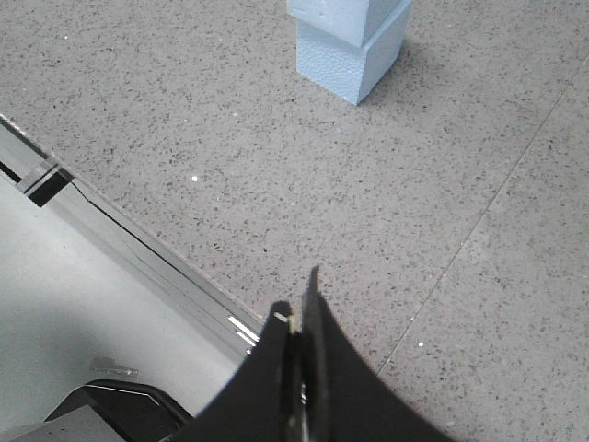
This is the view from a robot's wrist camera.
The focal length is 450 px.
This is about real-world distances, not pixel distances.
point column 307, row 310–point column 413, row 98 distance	0.293 m
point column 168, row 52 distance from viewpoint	0.380 m
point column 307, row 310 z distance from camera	0.106 m
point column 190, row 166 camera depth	0.332 m
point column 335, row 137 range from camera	0.344 m
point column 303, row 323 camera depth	0.100 m
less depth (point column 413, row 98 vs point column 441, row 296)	Point column 441, row 296
